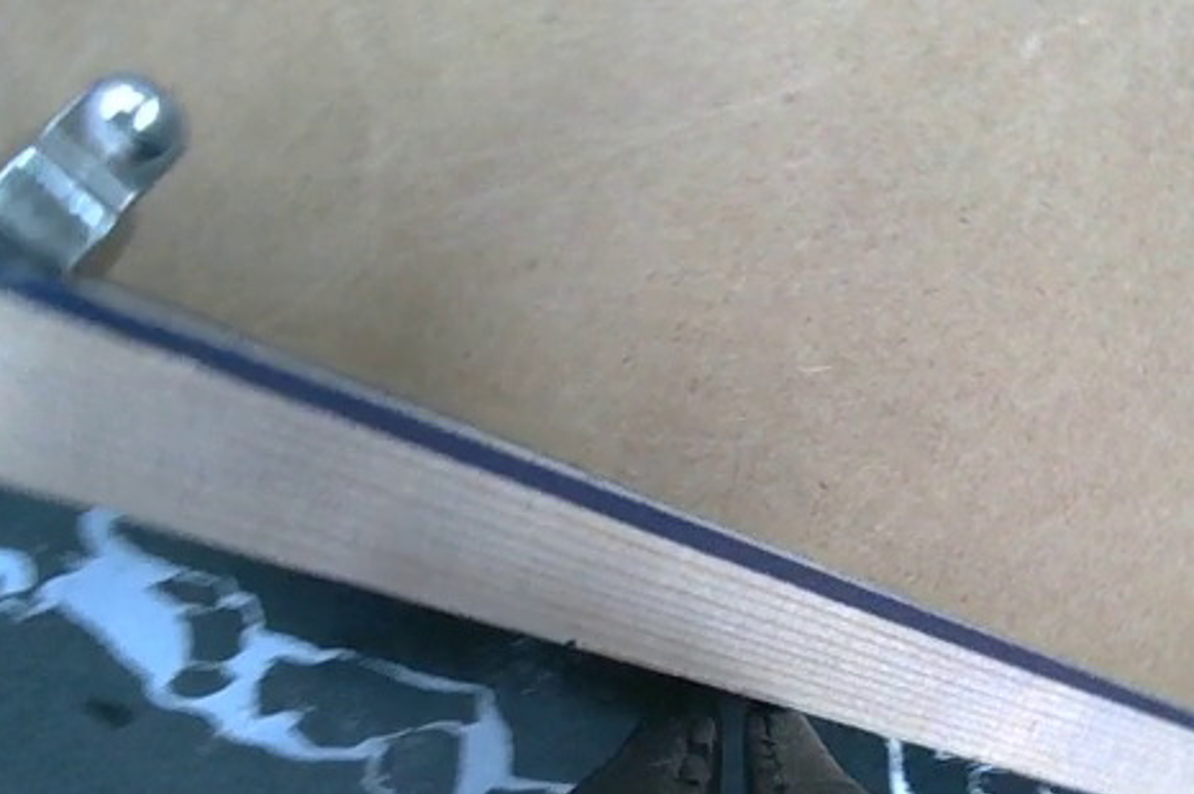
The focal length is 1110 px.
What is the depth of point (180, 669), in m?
0.121
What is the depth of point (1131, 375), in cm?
14.7
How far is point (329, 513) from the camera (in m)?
0.113
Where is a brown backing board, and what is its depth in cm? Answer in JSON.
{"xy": [1079, 272], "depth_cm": 13.6}
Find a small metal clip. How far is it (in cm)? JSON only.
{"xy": [44, 208], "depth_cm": 9.4}
